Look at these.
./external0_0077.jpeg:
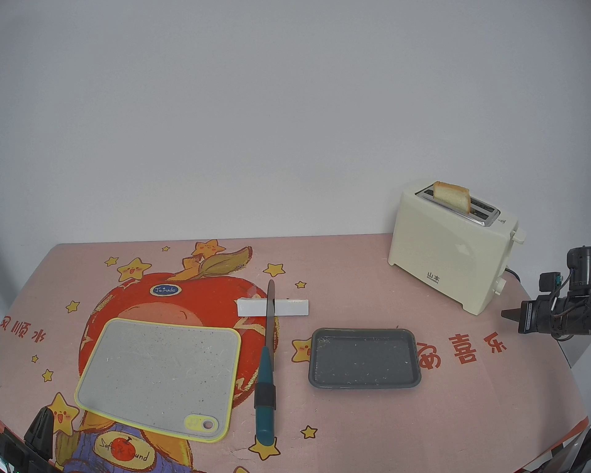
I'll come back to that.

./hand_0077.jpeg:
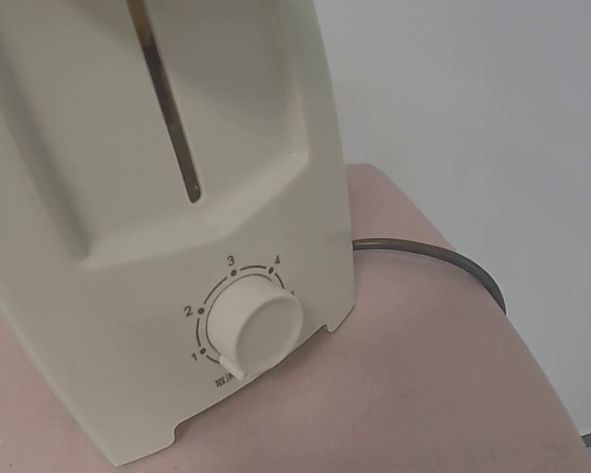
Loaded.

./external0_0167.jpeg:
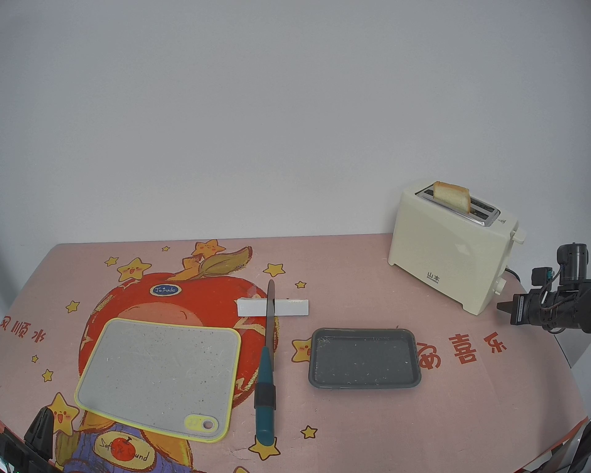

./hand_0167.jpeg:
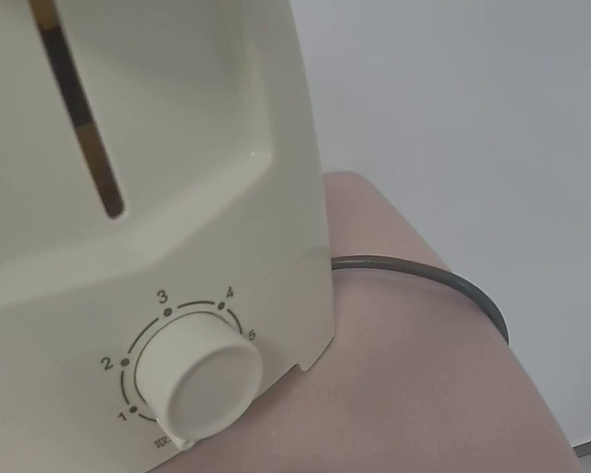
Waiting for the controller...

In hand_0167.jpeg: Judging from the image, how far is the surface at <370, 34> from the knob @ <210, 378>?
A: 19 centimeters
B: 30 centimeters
B
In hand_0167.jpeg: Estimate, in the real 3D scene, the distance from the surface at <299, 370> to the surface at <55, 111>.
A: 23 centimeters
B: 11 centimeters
B
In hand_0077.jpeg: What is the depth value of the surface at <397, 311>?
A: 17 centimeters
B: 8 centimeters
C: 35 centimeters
A
